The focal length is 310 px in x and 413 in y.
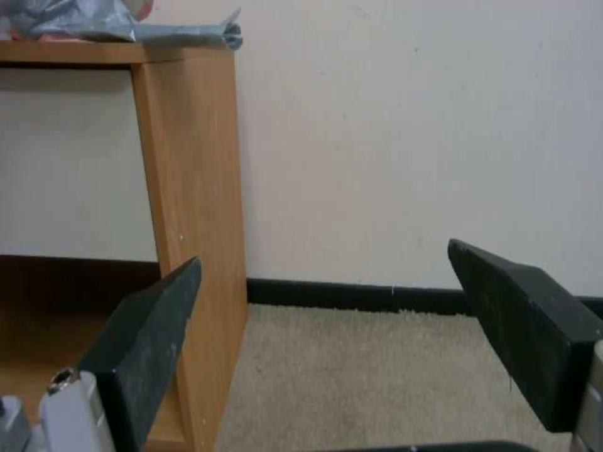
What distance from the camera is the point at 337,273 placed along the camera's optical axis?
735mm

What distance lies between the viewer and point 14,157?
31.3cm

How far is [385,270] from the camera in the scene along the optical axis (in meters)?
0.725

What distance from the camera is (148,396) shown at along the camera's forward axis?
86 millimetres

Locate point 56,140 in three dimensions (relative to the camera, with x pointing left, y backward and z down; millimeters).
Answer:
(245, -304, -66)

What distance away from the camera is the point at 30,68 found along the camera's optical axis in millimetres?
277

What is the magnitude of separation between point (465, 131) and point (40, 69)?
2.143ft

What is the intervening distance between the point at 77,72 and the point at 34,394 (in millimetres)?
413

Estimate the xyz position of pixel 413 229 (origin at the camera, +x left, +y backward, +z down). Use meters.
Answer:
(-0.249, -0.684, 0.002)

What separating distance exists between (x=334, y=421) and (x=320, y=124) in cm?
42.3

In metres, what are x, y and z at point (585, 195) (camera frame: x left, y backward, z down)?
(-0.590, -0.632, -0.051)

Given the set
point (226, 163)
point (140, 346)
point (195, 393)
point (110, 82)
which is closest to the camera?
point (140, 346)

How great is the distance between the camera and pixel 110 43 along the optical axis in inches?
10.33

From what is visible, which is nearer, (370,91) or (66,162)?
(66,162)

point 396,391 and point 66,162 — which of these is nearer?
point 66,162

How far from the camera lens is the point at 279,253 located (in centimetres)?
72.6

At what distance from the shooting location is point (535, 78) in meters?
0.567

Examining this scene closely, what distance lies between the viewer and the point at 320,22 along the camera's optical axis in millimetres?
557

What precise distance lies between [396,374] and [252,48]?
1.839 feet

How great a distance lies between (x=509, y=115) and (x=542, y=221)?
0.204 m

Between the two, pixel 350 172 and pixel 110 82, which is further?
pixel 350 172

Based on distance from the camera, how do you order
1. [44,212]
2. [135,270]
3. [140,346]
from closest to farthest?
[140,346]
[44,212]
[135,270]

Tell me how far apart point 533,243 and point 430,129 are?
1.047 ft
